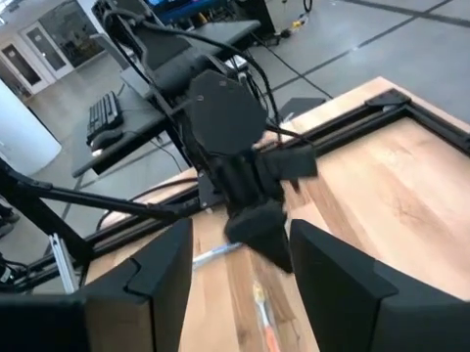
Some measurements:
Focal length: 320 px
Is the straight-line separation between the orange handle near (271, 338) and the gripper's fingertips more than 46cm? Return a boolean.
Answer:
False
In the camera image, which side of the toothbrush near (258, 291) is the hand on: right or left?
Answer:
Left
